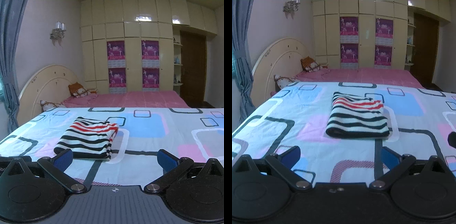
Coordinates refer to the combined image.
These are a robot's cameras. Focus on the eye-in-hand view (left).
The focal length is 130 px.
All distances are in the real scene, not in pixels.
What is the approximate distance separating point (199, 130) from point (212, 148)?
161mm

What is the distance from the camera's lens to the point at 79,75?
8.520 feet

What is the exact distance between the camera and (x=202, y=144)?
0.433m

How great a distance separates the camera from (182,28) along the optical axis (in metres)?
2.342

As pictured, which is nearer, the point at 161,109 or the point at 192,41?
the point at 161,109

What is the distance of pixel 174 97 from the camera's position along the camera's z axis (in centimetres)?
186.7

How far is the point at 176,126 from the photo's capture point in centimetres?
60.5

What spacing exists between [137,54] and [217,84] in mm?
2180

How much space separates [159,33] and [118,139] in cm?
272.9

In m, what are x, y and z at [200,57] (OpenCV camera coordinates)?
(2.379, -1.521, 2.647)

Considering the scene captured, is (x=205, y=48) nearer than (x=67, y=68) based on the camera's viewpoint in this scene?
No

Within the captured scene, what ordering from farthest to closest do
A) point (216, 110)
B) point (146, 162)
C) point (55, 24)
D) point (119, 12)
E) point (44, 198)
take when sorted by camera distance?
1. point (119, 12)
2. point (55, 24)
3. point (216, 110)
4. point (146, 162)
5. point (44, 198)

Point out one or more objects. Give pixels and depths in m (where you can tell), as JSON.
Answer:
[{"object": "curtain", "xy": [6, 65]}, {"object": "cream arched headboard", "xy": [46, 87], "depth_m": 1.527}, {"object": "pink bedspread", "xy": [132, 99], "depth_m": 1.882}, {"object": "tall cream wardrobe", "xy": [132, 57], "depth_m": 2.598}, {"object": "dark door", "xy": [192, 68], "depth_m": 2.809}]

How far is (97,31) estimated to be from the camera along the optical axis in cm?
245.3

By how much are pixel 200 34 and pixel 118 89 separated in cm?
279.8

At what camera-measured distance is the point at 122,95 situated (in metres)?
2.233

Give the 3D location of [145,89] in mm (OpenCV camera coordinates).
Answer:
(751, -500, 2816)

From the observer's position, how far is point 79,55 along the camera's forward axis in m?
2.550
